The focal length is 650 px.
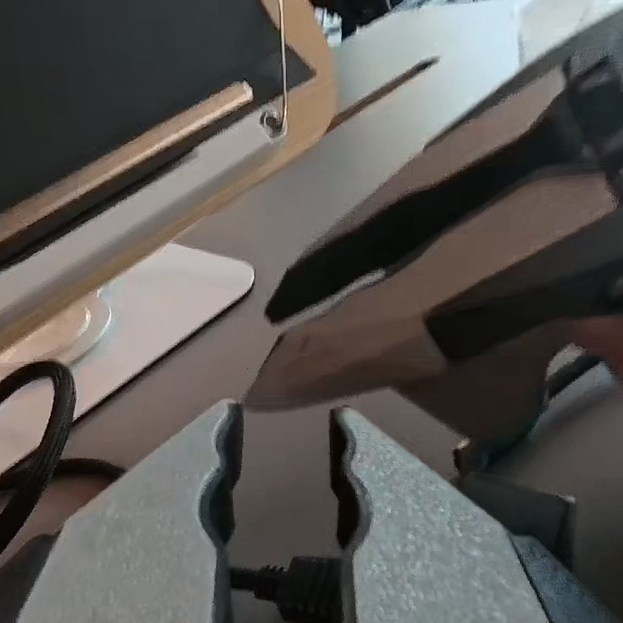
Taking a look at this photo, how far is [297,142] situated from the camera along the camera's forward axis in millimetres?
337

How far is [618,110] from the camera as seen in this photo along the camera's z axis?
0.529ft

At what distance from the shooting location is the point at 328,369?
15.9cm

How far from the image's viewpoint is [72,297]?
0.258 meters

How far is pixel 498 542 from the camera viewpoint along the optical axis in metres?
0.088

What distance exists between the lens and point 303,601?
18.1 centimetres

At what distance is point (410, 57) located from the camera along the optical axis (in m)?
0.689
